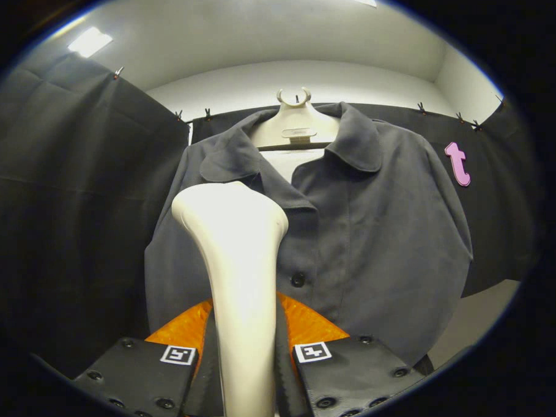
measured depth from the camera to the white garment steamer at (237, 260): 0.114 m
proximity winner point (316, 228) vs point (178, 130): Point (316, 228)
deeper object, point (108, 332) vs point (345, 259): Point (108, 332)
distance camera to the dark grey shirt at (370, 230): 0.205 m
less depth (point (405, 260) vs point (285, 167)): Point (405, 260)
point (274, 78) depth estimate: 1.902 m
